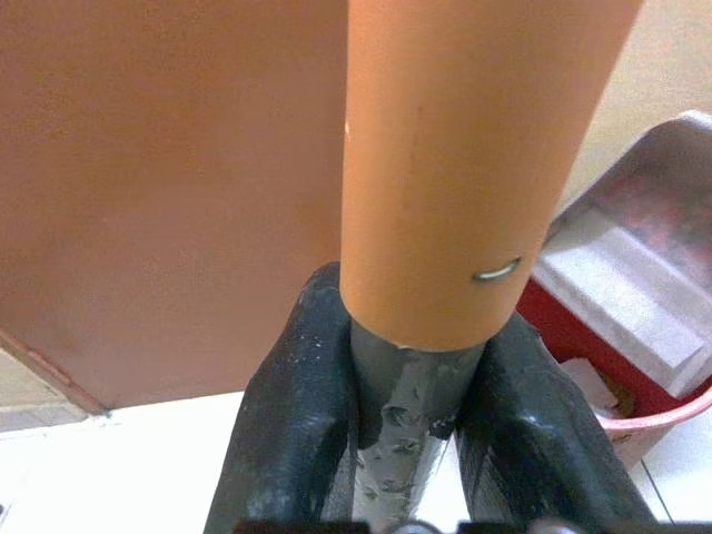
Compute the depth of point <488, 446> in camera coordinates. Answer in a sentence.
It's about 64 mm away.
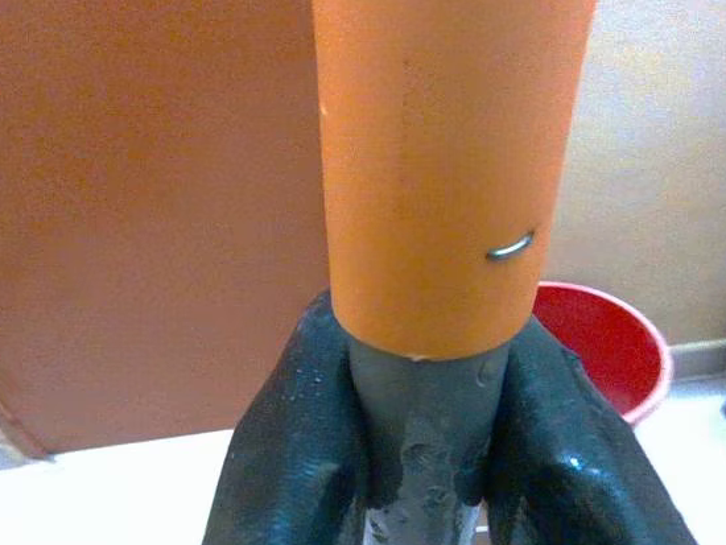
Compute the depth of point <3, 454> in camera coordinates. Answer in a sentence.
It's about 997 mm away.
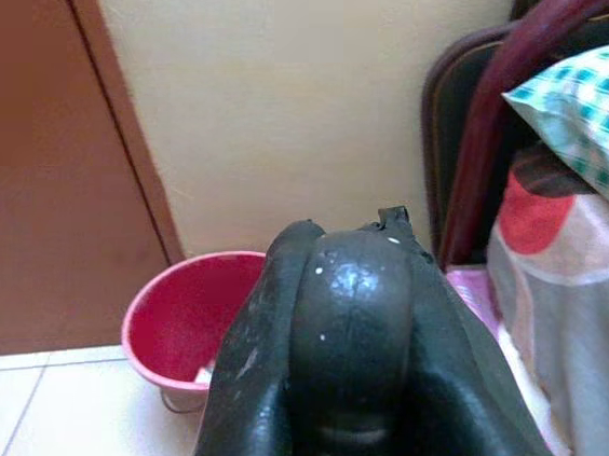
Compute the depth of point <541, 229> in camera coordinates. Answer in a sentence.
It's about 451 mm away.
